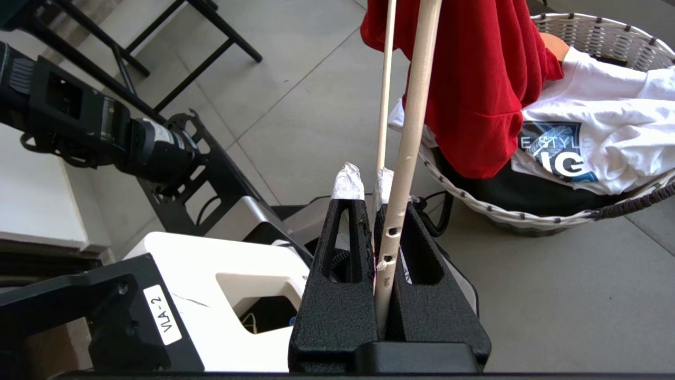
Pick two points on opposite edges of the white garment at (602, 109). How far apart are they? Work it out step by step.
Physical span ≈ 18.5 cm
Endpoints: (588, 189), (611, 65)
Apparent span = √((611 - 588)² + (189 - 65)²) = 126 px
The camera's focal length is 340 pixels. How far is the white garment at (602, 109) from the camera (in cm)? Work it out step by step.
Distance from the camera = focal length · physical span / apparent span = 340 · 18.5 / 126 = 49.9 cm
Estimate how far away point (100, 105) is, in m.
0.423
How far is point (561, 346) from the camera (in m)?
0.707
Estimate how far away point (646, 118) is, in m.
0.447
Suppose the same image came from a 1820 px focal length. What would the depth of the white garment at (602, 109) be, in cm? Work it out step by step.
Distance from the camera = focal length · physical span / apparent span = 1820 · 18.5 / 126 = 267.2 cm
